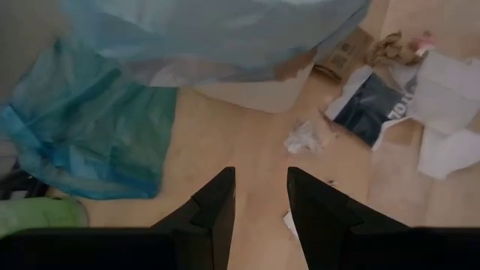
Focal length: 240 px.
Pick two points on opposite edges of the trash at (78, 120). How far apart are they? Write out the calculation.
Real size ≈ 26.2 cm
Edges: (15, 89), (162, 161)
Apparent size = √((162 - 15)² + (161 - 89)²) = 164 px
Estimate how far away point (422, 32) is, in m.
0.393
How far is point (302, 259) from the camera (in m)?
0.360
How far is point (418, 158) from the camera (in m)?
0.362
